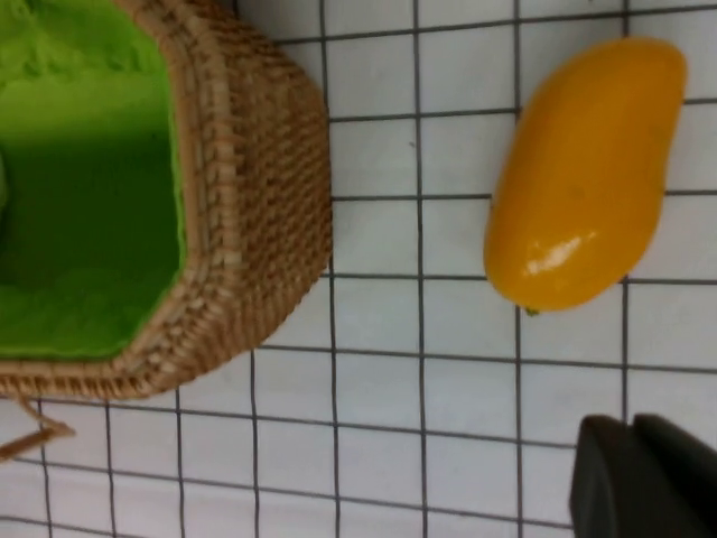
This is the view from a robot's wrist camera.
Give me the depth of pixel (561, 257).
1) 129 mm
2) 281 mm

2) 281 mm

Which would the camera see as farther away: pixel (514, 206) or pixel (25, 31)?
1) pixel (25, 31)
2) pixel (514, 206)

1) pixel (25, 31)

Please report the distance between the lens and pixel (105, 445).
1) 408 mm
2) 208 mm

1) 408 mm

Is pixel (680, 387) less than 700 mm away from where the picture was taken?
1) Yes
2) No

1) Yes

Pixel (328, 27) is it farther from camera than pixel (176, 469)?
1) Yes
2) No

2) No

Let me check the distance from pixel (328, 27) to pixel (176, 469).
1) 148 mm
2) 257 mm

2) 257 mm

